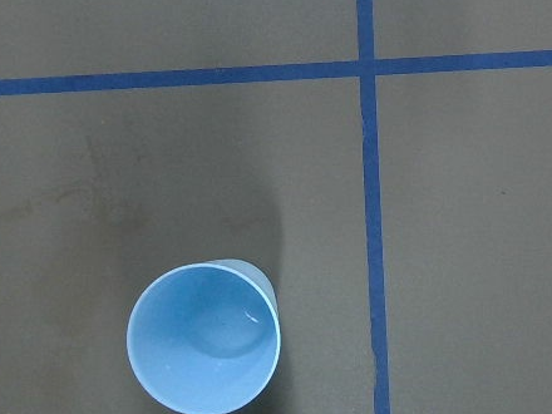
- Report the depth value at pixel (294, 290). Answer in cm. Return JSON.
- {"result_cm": 37.3}
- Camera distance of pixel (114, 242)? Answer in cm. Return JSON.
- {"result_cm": 38.1}
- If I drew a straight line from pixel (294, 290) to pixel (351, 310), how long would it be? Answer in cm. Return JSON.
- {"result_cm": 3.9}
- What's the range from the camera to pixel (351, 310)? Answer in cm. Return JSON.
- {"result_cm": 37.0}
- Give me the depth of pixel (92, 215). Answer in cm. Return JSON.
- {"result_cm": 38.1}
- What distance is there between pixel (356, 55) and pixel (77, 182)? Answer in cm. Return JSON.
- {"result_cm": 19.5}
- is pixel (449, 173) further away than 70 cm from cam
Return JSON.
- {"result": false}
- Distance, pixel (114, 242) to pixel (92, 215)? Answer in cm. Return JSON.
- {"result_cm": 2.3}
